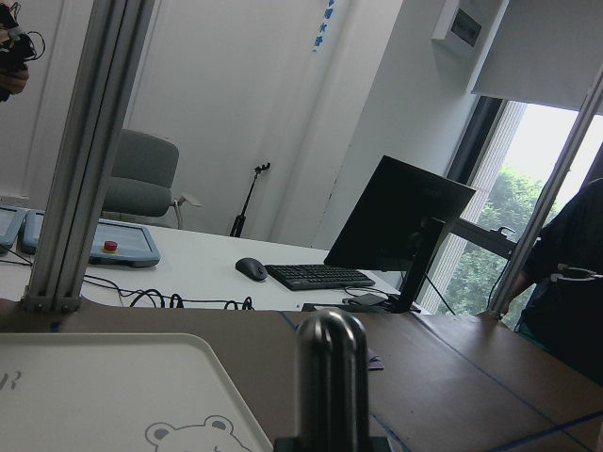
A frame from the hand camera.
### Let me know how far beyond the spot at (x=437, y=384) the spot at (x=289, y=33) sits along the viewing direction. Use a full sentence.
The depth of the spot at (x=289, y=33) exceeds that of the spot at (x=437, y=384) by 1.9m.

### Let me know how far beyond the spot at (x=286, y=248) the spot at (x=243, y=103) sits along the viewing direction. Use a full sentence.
The depth of the spot at (x=243, y=103) exceeds that of the spot at (x=286, y=248) by 1.0m.

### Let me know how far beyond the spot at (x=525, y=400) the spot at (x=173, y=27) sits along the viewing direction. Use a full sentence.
The depth of the spot at (x=173, y=27) exceeds that of the spot at (x=525, y=400) by 1.5m.

